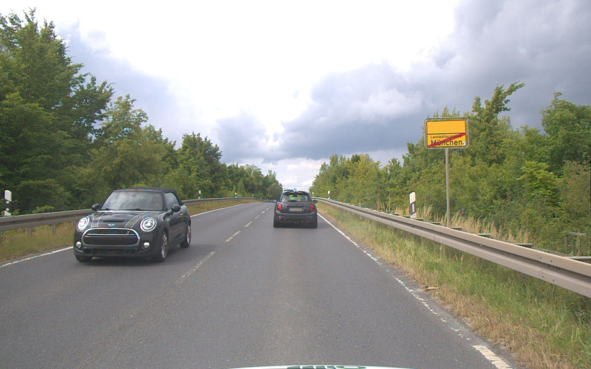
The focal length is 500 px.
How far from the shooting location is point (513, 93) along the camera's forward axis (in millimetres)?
19900

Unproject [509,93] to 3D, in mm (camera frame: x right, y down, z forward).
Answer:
(8428, -3395, 20007)

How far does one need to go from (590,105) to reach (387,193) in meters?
14.8

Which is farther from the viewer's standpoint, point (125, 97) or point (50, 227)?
point (125, 97)

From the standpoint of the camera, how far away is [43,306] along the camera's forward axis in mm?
6265

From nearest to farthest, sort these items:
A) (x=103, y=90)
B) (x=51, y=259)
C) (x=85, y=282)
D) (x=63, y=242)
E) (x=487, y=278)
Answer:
(x=487, y=278) < (x=85, y=282) < (x=51, y=259) < (x=63, y=242) < (x=103, y=90)

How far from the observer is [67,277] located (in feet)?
27.3

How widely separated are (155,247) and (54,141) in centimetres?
1027

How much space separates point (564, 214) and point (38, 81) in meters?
18.3

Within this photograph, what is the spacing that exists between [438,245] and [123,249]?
260 inches

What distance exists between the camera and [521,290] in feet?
20.4

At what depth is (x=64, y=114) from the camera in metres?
22.7

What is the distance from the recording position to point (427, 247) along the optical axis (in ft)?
34.4

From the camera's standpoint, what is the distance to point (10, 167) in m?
18.6

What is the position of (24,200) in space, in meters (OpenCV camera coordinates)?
(-11.38, 0.75, 20.47)

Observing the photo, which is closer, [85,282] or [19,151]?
[85,282]

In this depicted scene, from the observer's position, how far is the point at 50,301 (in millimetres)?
6534

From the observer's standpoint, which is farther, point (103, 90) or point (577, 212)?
point (103, 90)

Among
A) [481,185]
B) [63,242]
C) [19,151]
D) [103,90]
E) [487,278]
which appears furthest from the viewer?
[103,90]

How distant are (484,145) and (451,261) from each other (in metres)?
11.8

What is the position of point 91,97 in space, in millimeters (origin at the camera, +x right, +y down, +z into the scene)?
(-10052, -3838, 23962)

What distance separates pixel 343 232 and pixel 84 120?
1444 cm

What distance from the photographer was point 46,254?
437 inches
